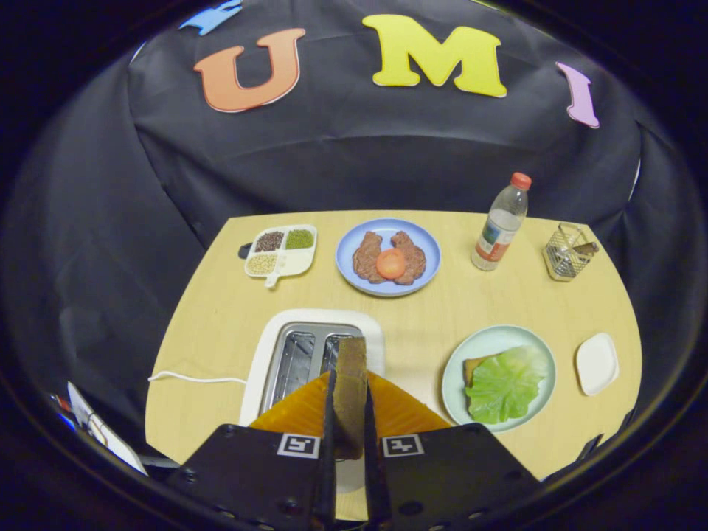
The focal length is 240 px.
the depth at the toaster seen at (308,354) (cm)? No need to be exact. About 21 cm from the camera.
Looking at this photo, is the point at (346,317) farther from the camera than the green plate seen at (463,354)? Write 1 for yes and 0 for no. 0
Which has the larger distance to the camera, the pale wooden table seen at (220,310) or the point at (289,205)? It would be the point at (289,205).
What depth would a depth sensor at the camera report for the point at (405,125) (cm)? No need to be exact. Estimated at 50 cm.
For this image, determine the depth of the point at (198,335). (Unit: cm) No need to be exact. About 37 cm from the camera.
What's the depth to the point at (259,203) (cm)? No need to be exact. It's 70 cm away.
The point at (279,287) vs the point at (265,331): is the first one nearer the camera? Write 1 for yes and 0 for no. 0
